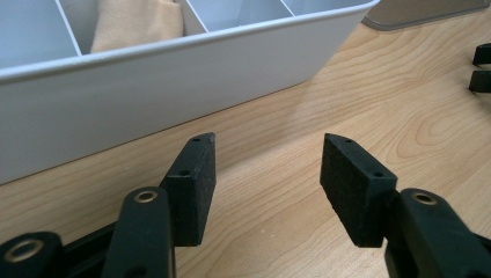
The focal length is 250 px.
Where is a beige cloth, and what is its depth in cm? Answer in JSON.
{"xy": [137, 21], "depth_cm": 13.3}
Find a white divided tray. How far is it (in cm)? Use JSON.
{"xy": [86, 101], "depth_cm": 9.9}
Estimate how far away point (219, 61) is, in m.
0.12
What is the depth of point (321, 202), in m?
0.17
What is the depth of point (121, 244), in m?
0.05
